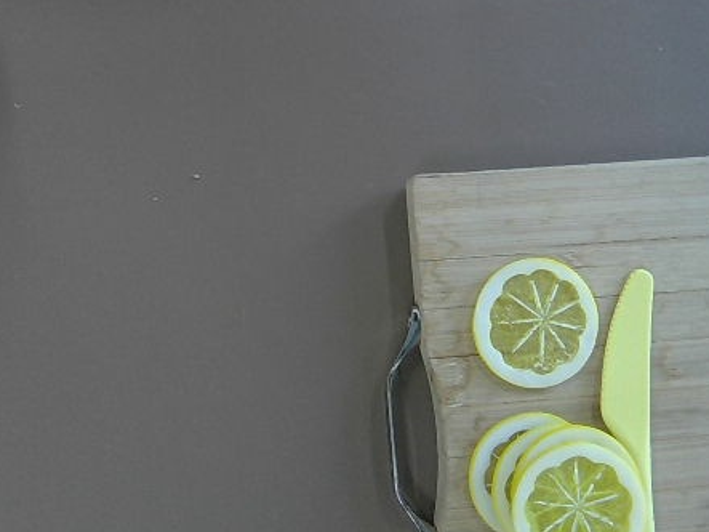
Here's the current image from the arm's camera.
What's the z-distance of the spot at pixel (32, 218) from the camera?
34.5 cm

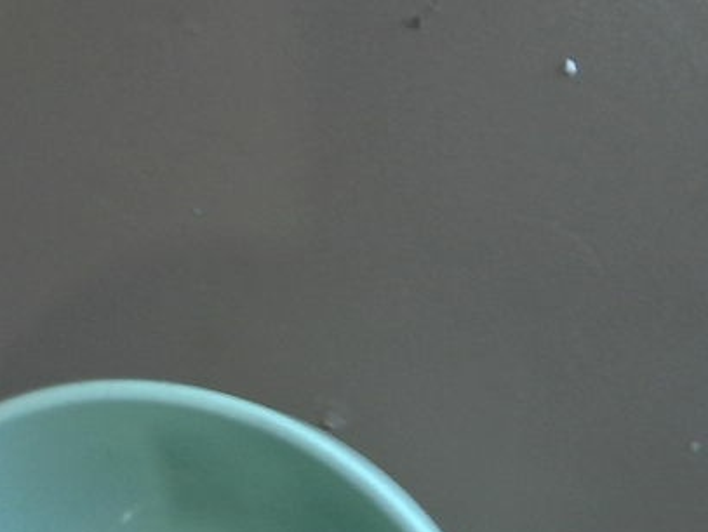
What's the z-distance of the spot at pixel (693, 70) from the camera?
17.3 cm

